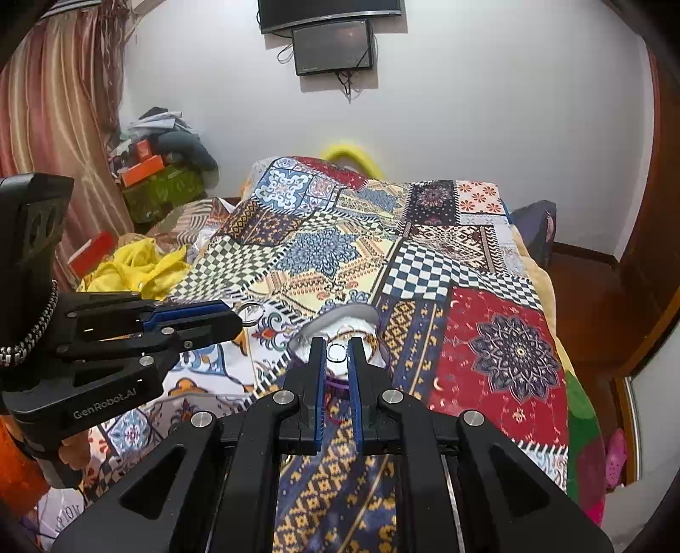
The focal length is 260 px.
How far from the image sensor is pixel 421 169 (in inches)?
49.45

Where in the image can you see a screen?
(334, 45)

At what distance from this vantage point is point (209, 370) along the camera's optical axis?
241mm

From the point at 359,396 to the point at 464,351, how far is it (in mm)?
206

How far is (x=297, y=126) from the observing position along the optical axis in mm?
1272

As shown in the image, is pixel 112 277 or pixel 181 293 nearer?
pixel 181 293

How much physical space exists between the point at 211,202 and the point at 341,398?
3.453ft

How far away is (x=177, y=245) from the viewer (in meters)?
0.88

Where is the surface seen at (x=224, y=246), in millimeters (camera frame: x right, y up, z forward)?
(-234, 76, 537)

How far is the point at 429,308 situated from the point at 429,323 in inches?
0.85

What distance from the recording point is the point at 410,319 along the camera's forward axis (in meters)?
0.29

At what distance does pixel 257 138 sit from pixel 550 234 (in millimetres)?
1710

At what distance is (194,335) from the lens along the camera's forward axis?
0.409 ft

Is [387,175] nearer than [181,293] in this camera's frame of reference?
No

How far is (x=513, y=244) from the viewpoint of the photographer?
465 mm

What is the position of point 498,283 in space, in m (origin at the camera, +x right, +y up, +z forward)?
(0.265, -0.004, 0.356)

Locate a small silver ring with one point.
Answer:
[338,352]

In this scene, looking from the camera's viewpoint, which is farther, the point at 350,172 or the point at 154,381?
the point at 350,172

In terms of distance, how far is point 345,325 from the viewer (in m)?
0.28
